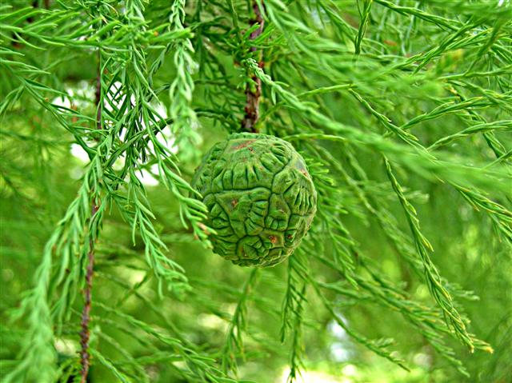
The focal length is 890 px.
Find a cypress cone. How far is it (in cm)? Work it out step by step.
Location: (256, 198)
Opposite edges: (242, 133), (270, 265)
Apparent span = sqrt((270 - 242)**2 + (265 - 133)**2) = 135 px
True span ~ 2.8 cm
Depth = focal length * true span / apparent span = 890 * 2.8 / 135 = 18.5 cm
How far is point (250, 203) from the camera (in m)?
0.182
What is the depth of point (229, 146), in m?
0.188
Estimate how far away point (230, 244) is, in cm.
18.5
